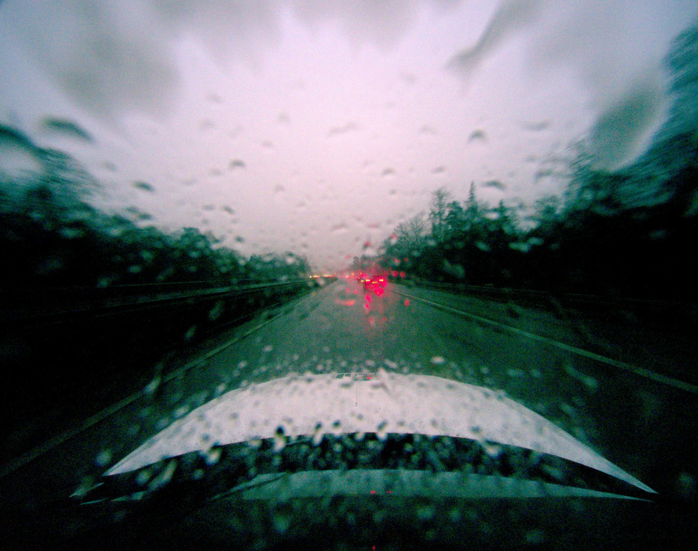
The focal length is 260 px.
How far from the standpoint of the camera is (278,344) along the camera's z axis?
19.3 ft

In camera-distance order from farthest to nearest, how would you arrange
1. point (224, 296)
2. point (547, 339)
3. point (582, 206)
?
point (582, 206) → point (224, 296) → point (547, 339)

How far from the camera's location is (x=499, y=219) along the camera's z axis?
177 feet

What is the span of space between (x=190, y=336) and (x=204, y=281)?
301 cm

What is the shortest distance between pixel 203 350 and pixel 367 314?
19.2ft

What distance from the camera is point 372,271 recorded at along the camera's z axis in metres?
23.6

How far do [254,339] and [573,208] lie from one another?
24.6 metres

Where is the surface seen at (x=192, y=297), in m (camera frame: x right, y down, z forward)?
(-5.18, 0.74, 8.39)

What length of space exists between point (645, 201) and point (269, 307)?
22550 mm

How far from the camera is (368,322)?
27.6 ft

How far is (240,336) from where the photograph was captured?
652cm

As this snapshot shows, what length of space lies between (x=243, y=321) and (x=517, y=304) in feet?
41.3

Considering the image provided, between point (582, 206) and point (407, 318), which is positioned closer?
point (407, 318)

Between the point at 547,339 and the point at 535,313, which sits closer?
the point at 547,339

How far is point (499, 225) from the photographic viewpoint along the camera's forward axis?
54.1 meters

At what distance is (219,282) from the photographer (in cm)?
959

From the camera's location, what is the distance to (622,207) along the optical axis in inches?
750

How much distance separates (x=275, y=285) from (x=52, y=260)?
28636 mm

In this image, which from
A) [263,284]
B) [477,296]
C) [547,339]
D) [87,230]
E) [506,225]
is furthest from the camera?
[506,225]

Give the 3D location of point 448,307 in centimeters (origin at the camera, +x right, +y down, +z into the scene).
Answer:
(434, 152, 1195)

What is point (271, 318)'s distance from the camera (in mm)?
9249

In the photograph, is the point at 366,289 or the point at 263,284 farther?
the point at 366,289

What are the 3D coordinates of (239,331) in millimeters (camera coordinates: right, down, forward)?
(-3172, 1580, 7265)
